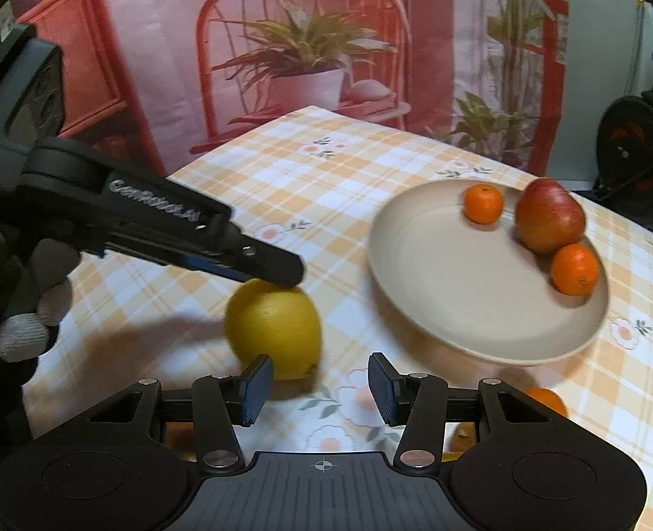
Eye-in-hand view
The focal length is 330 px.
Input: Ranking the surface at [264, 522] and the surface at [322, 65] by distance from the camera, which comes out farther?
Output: The surface at [322, 65]
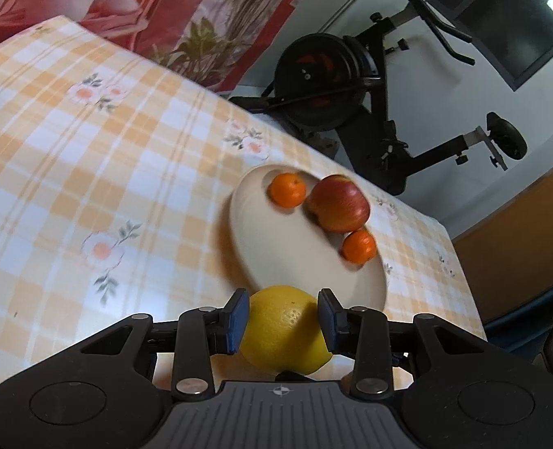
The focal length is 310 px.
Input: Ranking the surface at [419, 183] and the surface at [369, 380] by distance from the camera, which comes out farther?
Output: The surface at [419, 183]
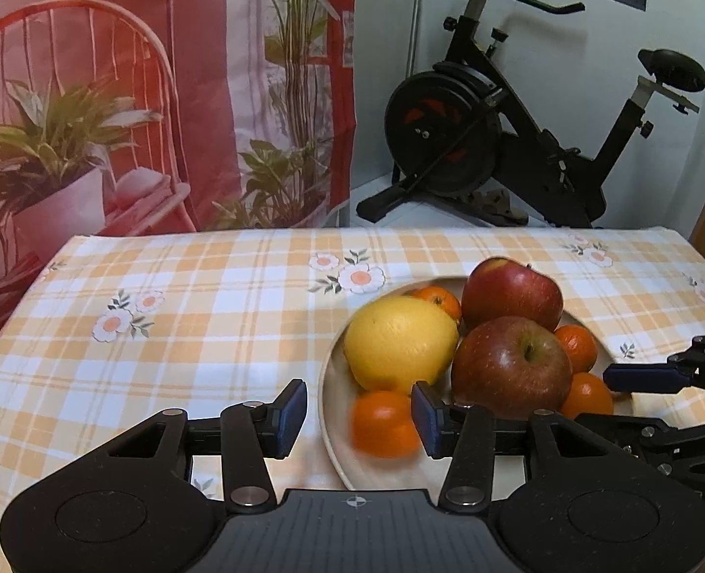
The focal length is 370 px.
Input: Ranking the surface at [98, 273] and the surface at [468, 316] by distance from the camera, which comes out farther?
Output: The surface at [98, 273]
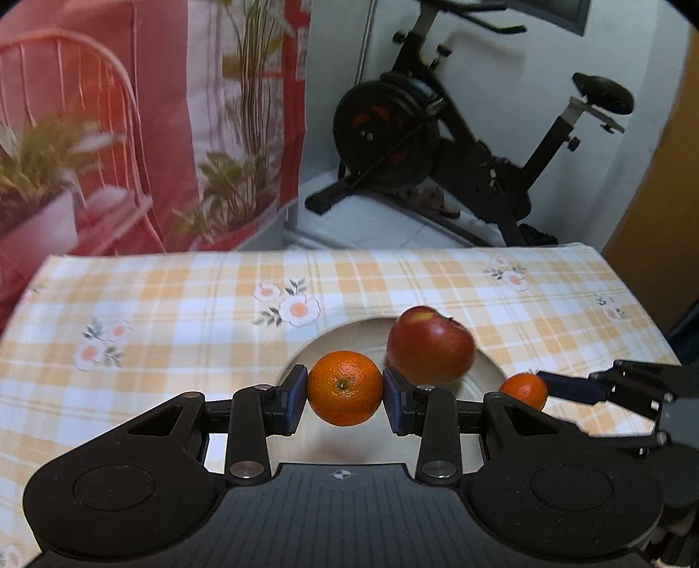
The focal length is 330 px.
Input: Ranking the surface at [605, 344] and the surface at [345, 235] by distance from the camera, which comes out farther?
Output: The surface at [345, 235]
